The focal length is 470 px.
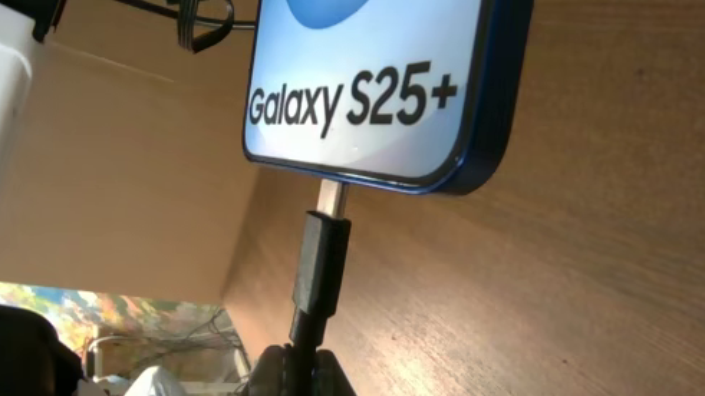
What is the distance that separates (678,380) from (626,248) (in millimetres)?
81

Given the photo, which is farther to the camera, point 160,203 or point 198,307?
point 198,307

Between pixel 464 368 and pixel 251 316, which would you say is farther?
pixel 251 316

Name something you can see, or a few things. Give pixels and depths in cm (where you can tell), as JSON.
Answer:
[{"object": "plug", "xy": [319, 258]}, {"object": "phone", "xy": [384, 42], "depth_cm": 7.0}]

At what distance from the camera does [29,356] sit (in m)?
0.253

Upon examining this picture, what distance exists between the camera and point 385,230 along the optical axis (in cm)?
53.1

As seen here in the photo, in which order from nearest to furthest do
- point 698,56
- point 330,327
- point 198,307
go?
point 698,56, point 330,327, point 198,307

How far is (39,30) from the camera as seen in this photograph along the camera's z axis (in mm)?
189

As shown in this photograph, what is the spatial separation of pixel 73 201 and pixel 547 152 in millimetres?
709

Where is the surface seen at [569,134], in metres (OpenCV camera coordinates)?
(0.164, -0.049, 0.372)

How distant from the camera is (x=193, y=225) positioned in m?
0.836

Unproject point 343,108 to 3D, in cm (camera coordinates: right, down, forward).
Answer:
(-0.2, -1.5, 7.6)

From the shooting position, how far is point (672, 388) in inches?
11.27

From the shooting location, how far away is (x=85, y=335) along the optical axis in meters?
2.168

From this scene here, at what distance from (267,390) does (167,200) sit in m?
0.797

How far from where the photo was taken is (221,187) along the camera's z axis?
841 mm

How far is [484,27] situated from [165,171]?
0.806m

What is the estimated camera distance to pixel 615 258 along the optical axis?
0.326m
